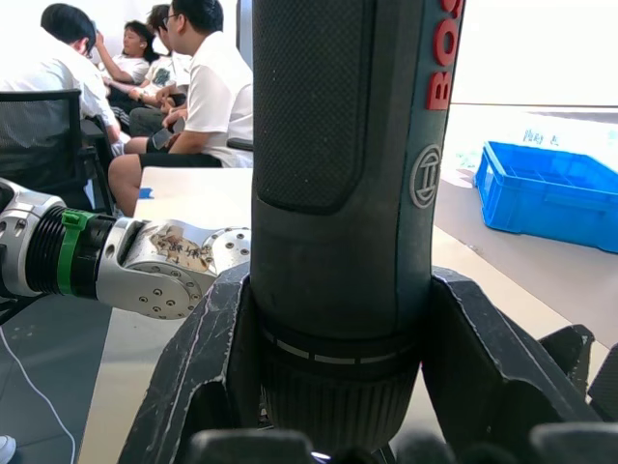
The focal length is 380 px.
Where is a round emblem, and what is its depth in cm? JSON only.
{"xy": [426, 171], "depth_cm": 6.4}
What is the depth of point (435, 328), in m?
0.077
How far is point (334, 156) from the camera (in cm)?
6.0
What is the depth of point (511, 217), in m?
0.531
